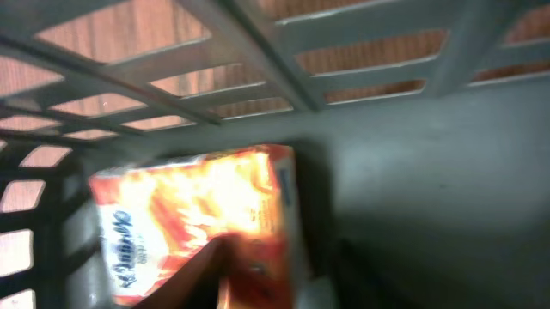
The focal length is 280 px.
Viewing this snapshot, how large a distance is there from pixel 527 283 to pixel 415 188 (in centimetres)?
4.0

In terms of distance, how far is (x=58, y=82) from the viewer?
6.1 centimetres

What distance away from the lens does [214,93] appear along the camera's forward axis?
2.96 inches

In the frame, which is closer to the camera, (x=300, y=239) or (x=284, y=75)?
(x=284, y=75)

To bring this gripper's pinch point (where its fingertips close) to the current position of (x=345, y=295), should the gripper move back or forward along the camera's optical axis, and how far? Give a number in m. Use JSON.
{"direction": "back", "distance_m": 0.018}

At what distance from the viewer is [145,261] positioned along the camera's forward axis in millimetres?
100

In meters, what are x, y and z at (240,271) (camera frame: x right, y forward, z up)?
(-0.011, 0.086, -0.036)

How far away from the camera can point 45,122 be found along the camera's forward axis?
0.302 ft

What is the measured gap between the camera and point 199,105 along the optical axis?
84 millimetres

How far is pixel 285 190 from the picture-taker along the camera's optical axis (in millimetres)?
86

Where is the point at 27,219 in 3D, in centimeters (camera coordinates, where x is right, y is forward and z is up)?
(-11.8, 13.0, -3.0)

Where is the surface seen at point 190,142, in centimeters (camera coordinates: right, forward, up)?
(-3.7, 11.8, 0.5)

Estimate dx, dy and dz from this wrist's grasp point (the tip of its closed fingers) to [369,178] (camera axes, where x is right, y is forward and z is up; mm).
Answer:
(33, 2, 25)

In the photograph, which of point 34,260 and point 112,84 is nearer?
point 112,84

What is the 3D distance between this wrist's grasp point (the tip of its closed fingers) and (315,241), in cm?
1.7

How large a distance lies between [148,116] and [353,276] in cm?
7.7

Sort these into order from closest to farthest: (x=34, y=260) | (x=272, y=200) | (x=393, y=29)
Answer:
(x=393, y=29), (x=272, y=200), (x=34, y=260)

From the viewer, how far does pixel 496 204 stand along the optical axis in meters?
0.084

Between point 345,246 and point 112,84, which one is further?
point 345,246

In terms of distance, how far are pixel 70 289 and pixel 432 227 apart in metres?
0.173

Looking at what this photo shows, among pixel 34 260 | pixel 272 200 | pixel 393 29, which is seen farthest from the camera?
pixel 34 260

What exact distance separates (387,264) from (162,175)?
0.081 m

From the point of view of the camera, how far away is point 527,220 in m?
0.082

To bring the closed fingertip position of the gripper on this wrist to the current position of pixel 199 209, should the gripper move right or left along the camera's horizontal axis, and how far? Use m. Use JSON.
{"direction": "left", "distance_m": 0.023}

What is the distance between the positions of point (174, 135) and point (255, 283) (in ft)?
0.228

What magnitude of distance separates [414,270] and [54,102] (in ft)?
0.391

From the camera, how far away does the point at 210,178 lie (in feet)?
0.275
